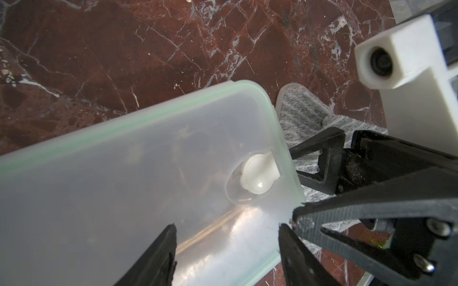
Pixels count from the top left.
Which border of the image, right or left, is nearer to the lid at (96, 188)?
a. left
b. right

a.

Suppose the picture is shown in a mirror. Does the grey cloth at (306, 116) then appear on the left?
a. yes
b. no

a.

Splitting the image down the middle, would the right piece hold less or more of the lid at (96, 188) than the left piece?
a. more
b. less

b.

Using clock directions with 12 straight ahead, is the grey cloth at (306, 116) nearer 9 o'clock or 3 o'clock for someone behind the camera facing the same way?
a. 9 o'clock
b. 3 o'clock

b.

